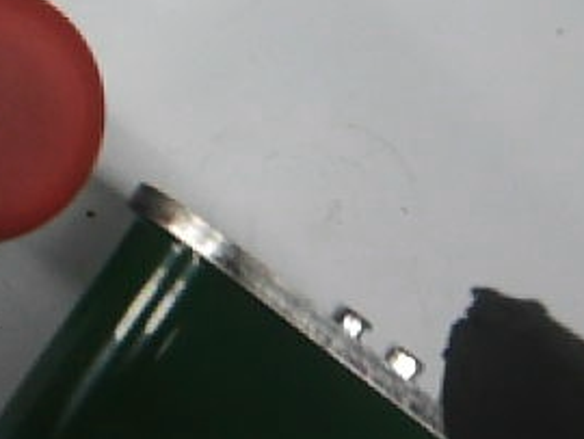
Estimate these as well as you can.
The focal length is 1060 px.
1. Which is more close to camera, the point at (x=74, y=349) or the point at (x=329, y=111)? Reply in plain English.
Of the point at (x=74, y=349) and the point at (x=329, y=111), nearest the camera position is the point at (x=74, y=349).
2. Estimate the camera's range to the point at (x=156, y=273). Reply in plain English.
In this image, the depth of the point at (x=156, y=273) is roughly 174 mm.
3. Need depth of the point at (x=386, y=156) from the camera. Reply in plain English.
Seen from the camera, the point at (x=386, y=156) lies at a depth of 269 mm.
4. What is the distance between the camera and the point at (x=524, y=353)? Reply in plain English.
The z-distance from the camera to the point at (x=524, y=353) is 108 mm.
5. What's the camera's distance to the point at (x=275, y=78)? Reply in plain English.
The camera sees the point at (x=275, y=78) at a depth of 253 mm.
